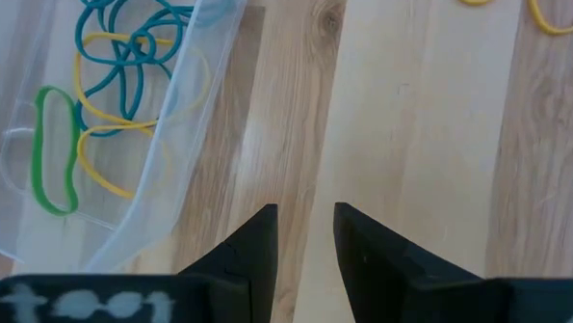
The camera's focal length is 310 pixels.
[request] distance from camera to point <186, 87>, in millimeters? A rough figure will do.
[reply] Approximately 179 mm.
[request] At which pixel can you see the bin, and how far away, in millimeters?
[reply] <178, 140>, 178 mm
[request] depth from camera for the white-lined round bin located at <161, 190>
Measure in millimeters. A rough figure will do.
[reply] I can't answer that: there isn't a white-lined round bin in the photo.
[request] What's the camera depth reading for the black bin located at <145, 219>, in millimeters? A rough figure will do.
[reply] This image doesn't seem to have a black bin in it.
